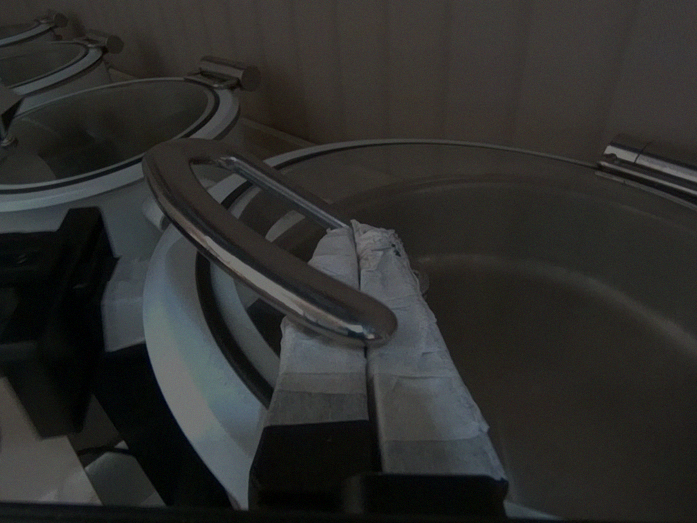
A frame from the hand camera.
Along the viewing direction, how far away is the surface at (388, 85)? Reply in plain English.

Around 50.6 centimetres.

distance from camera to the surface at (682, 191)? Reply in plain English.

About 32.4 centimetres.

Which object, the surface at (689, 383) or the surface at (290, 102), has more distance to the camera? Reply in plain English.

Farther: the surface at (290, 102)

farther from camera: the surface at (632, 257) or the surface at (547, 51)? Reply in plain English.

That would be the surface at (547, 51).

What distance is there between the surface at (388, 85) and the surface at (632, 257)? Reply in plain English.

roughly 29.9 centimetres

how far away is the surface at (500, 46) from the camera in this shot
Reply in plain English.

Depth: 40.6 centimetres.

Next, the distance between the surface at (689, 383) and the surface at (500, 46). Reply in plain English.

29.2 centimetres

